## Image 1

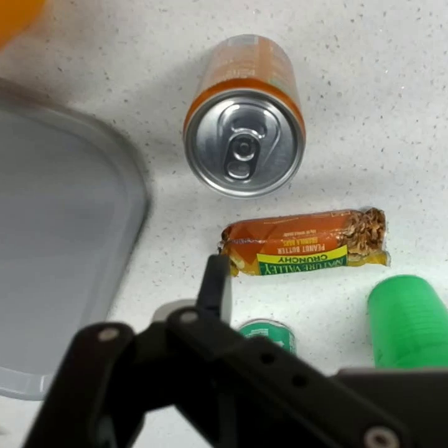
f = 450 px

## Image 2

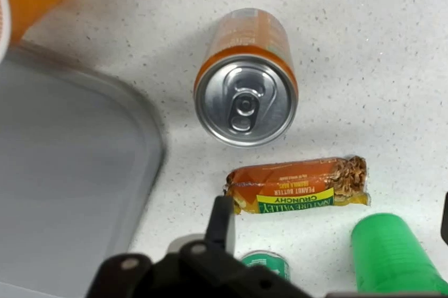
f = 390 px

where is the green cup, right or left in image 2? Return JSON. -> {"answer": "right"}
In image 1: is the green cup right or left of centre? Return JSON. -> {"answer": "right"}
